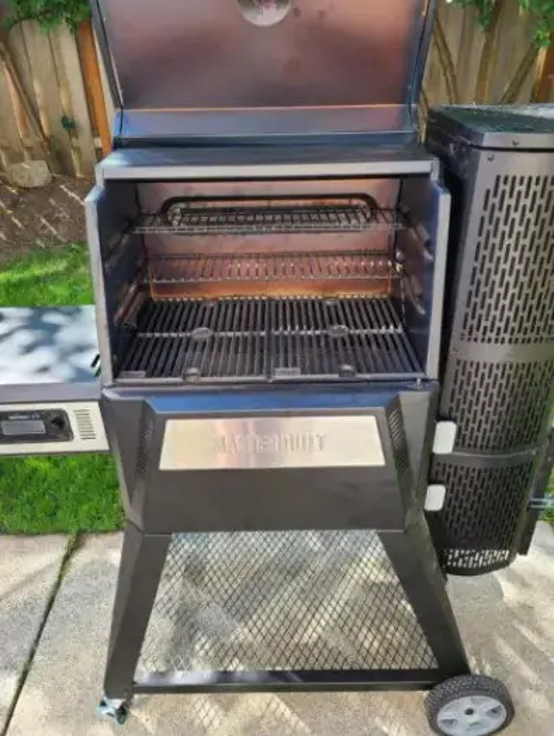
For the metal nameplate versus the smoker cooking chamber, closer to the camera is the metal nameplate.
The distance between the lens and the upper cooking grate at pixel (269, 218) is 1.67 metres.
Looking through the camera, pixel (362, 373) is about 1.51 metres away.
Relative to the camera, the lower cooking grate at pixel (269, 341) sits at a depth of 1.65 metres.
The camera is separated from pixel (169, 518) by 1.53 metres.
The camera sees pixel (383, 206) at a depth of 1.72 metres.
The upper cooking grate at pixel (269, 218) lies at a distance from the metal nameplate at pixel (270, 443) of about 0.43 metres.
